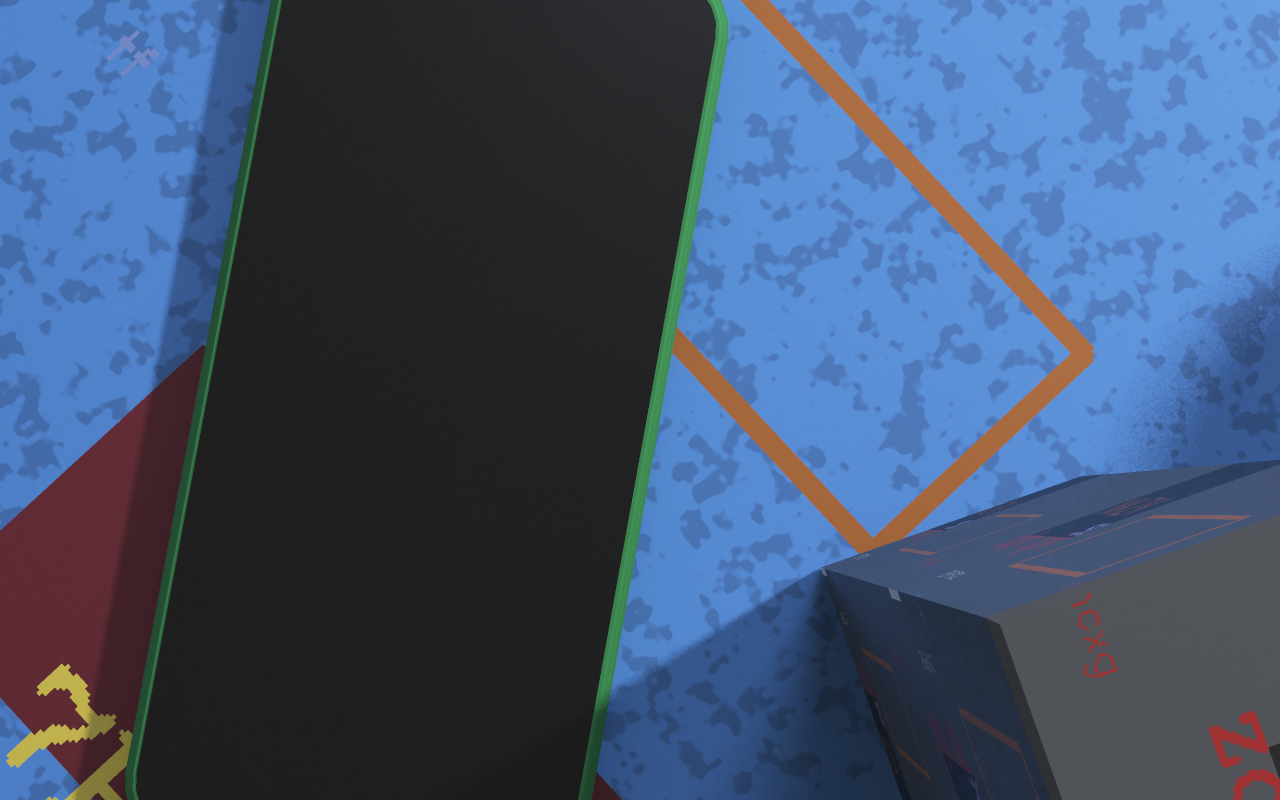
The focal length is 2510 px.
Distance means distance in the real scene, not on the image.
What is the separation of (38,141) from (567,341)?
3.51 inches

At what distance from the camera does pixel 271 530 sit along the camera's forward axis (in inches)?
14.99

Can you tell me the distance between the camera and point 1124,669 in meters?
0.201

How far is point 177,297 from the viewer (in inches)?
15.38

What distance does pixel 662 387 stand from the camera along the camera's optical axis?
15.08 inches

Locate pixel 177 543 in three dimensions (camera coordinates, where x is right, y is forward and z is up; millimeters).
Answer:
(-70, 381, -22)

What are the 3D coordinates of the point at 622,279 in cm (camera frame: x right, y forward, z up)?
(-0.3, 38.2, 1.8)

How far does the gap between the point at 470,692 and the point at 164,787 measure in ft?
0.159

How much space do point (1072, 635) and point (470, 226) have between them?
0.197 meters

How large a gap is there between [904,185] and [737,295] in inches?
1.23

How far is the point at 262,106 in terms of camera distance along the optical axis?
0.384 meters

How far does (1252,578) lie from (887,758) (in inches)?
7.52

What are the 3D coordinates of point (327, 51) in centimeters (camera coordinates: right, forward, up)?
(-4.8, 38.4, 5.3)

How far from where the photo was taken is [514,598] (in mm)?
380

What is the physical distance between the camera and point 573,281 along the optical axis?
1.255ft

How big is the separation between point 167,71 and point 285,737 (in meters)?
0.105

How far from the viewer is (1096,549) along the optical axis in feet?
0.763

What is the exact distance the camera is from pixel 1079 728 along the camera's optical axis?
0.659 ft
